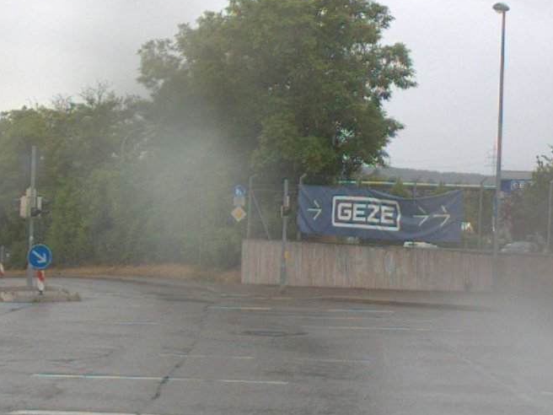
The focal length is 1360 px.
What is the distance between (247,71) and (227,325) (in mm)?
25304

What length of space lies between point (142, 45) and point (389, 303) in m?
26.7

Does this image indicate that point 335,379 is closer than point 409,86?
Yes

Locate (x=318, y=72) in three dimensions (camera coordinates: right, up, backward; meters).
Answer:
(1.47, 4.44, -47.42)

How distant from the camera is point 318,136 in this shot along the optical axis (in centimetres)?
4918

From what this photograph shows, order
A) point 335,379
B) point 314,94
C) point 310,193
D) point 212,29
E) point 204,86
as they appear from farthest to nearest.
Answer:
point 212,29 > point 204,86 > point 314,94 > point 310,193 > point 335,379

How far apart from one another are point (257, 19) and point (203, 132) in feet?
18.0

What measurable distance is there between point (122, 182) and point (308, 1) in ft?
90.3

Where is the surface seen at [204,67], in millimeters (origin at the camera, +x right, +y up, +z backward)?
(-2636, 4925, -50944)

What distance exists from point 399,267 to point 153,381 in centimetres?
2734

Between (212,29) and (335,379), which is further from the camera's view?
(212,29)

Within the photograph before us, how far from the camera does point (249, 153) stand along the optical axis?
5174cm

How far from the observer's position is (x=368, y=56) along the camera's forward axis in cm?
5000

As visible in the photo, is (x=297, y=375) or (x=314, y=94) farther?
(x=314, y=94)

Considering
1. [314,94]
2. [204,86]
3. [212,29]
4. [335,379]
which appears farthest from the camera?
[212,29]

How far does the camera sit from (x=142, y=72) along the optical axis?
2311 inches

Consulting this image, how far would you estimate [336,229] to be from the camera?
43988mm

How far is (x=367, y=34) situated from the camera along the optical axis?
5330 centimetres

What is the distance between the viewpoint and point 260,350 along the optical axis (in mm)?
19564

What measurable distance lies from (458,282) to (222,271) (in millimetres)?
15423

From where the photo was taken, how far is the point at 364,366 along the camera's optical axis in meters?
17.2

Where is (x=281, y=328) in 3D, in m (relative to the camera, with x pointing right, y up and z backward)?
(0.09, -2.09, -24.69)

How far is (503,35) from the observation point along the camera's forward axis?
127 ft
